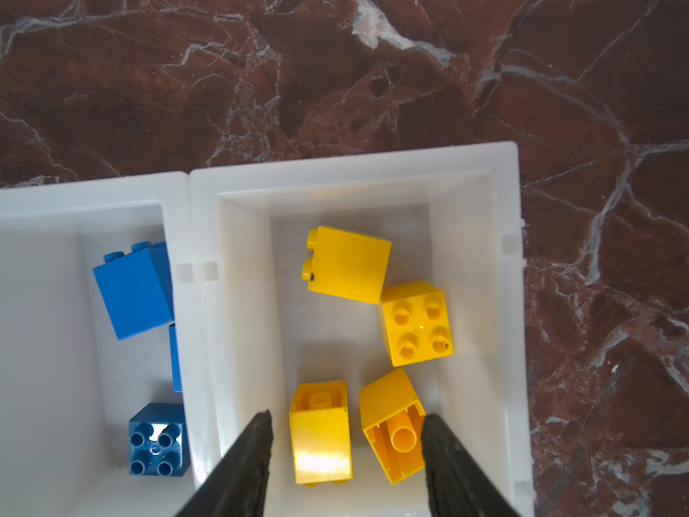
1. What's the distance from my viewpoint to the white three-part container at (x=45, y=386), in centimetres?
Around 15.6 cm
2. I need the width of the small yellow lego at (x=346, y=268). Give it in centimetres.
Around 3.9 cm
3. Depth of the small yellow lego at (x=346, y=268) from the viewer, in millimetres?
Around 152 mm
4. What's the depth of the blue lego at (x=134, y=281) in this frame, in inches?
Around 6.0 in
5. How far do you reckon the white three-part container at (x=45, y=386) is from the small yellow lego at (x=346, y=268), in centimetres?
Around 17.2 cm
